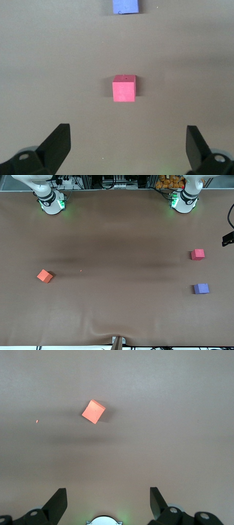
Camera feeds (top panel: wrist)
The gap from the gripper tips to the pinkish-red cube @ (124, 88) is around 38 centimeters.
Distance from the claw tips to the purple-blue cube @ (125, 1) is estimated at 38 centimeters.
